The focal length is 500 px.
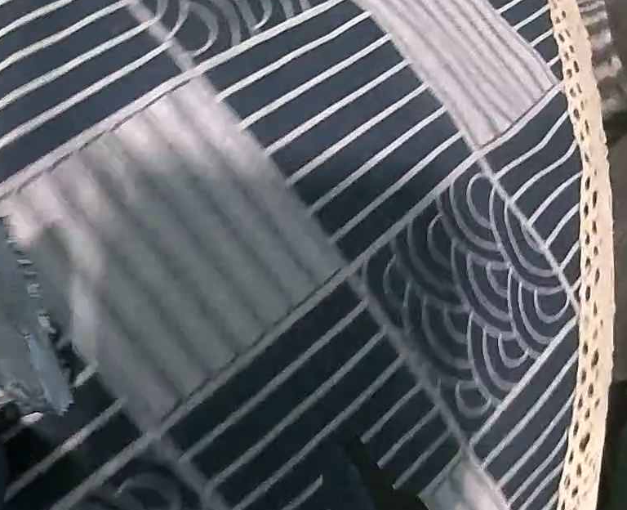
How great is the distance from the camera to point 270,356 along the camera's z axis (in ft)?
0.398

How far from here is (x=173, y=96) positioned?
0.122m

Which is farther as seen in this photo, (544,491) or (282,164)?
(544,491)

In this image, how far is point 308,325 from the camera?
12.7cm

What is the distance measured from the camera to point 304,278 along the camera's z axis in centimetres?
13.0

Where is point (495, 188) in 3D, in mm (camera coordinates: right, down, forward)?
(62, -23, 163)

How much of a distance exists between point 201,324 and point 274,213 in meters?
0.034

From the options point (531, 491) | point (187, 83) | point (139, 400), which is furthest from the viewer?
point (531, 491)

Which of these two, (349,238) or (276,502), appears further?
(349,238)

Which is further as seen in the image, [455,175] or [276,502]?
[455,175]

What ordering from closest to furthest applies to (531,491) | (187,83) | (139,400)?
(139,400)
(187,83)
(531,491)

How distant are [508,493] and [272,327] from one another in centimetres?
10.2

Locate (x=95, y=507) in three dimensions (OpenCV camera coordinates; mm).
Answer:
(-46, 56, 94)

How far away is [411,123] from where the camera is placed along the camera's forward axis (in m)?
0.154

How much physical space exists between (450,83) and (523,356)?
92 mm

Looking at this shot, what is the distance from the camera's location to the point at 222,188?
0.124 metres

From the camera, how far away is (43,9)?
0.357ft

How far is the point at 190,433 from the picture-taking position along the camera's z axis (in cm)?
10.8

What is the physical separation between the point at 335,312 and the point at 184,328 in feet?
0.132

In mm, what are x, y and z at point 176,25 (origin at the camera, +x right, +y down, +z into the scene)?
(-34, -64, 126)

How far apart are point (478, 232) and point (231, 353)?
89 mm

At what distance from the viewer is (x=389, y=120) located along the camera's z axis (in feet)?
0.493

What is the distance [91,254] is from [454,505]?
0.127 meters
